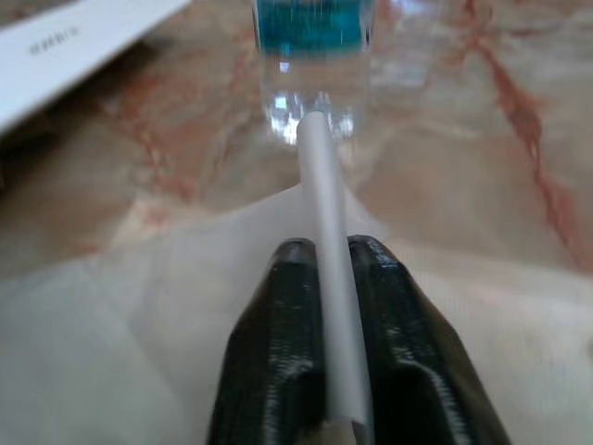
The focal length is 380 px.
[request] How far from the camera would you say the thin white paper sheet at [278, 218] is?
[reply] ~14.6 centimeters
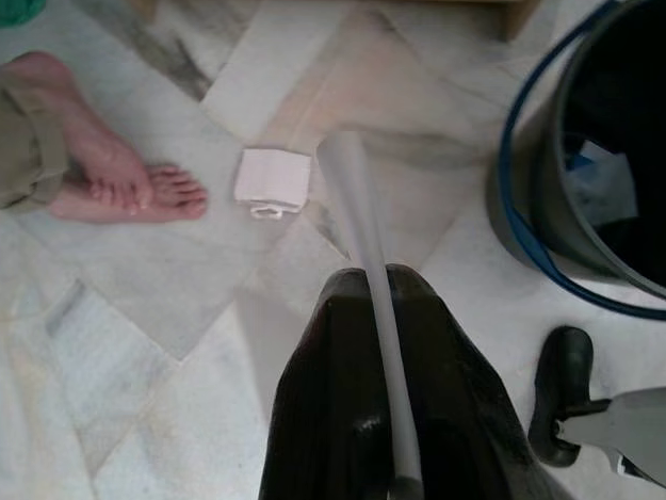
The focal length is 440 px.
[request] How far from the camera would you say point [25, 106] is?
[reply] ~42.5 centimeters
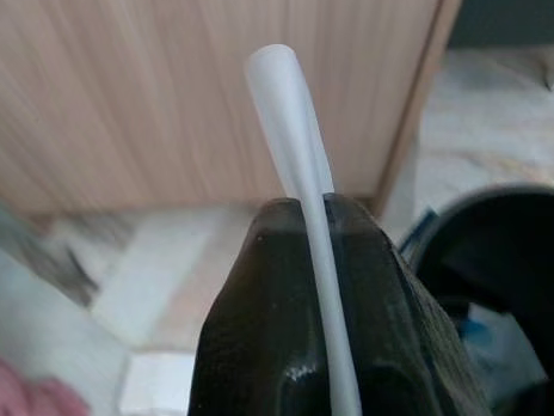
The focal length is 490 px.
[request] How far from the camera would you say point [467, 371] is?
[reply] ~6.2 centimeters
